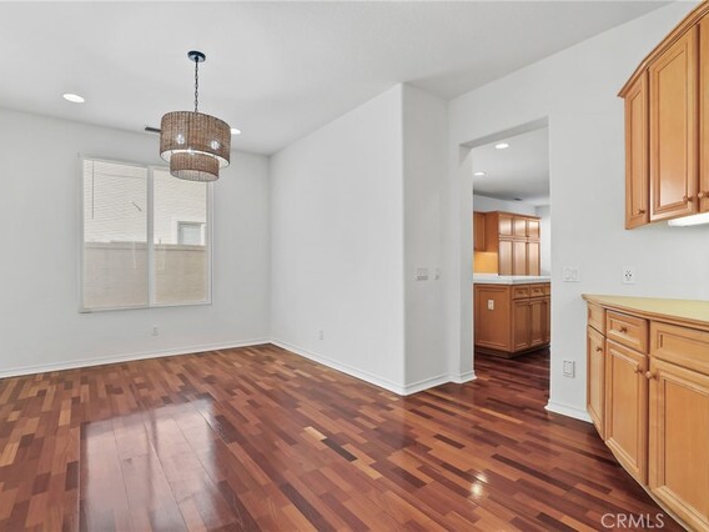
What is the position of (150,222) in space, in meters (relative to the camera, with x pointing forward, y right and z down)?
(4.93, -2.70, -0.57)

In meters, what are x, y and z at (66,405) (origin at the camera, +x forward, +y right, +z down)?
(3.25, -2.53, 1.22)

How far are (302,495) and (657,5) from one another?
3.79m

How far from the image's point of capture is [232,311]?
570 centimetres

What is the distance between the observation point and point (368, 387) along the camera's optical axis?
12.4 ft

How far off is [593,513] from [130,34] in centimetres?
416

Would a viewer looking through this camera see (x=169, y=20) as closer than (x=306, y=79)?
Yes

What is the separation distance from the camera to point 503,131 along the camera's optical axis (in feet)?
12.0

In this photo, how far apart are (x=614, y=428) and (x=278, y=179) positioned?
16.4 ft

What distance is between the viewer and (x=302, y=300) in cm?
526

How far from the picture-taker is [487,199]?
8.82 m

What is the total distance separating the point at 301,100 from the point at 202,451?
134 inches

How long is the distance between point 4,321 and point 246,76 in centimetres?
378

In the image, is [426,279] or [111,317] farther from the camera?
[111,317]

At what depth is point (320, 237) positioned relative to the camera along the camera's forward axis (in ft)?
15.9

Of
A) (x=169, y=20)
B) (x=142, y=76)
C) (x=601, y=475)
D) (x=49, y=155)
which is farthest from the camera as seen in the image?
(x=49, y=155)

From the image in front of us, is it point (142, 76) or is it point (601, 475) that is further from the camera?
point (142, 76)

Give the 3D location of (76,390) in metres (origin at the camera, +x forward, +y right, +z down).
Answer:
(3.64, -2.74, 1.22)

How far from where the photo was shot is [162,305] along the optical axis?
504 cm

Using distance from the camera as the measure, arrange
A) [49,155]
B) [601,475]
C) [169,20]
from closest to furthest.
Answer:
[601,475] → [169,20] → [49,155]

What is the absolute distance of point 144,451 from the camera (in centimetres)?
245

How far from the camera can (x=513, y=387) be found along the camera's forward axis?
378 centimetres

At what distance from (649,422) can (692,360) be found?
1.48ft
